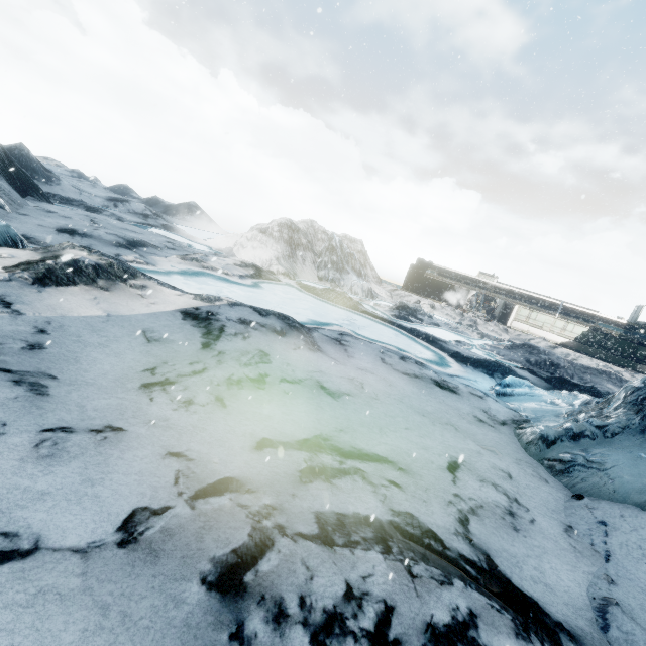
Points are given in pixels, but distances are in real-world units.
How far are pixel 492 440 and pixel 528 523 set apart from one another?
3.57 meters

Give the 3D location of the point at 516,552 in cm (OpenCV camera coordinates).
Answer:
(309, 367, 517)

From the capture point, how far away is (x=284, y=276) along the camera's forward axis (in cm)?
2808

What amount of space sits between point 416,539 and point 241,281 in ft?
62.9

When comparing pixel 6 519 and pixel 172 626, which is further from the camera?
pixel 6 519

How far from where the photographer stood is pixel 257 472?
504 cm

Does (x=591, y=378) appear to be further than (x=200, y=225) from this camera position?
No

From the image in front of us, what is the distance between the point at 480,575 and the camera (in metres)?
4.23

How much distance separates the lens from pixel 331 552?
380 centimetres

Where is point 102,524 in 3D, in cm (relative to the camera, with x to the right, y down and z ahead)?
(-245, 224, 359)

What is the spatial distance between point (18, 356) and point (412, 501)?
7.66 meters

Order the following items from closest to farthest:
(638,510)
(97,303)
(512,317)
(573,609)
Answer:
(573,609), (638,510), (97,303), (512,317)

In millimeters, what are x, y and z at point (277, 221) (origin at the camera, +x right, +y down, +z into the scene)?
(-4581, -10119, 32219)

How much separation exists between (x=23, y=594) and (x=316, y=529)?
2.86 meters

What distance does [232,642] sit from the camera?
285 cm

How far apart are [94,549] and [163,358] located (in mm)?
5039

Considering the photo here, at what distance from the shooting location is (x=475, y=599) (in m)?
3.75

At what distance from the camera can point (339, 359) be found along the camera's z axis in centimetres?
1193

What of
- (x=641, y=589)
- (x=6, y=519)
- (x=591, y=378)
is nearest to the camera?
(x=6, y=519)

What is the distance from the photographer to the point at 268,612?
3.10m

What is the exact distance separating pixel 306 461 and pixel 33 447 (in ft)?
12.7

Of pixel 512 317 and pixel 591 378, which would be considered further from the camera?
pixel 512 317

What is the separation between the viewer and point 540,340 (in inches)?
1348
